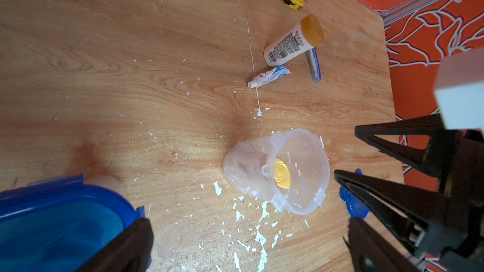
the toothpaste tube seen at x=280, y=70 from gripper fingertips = 31.3 centimetres
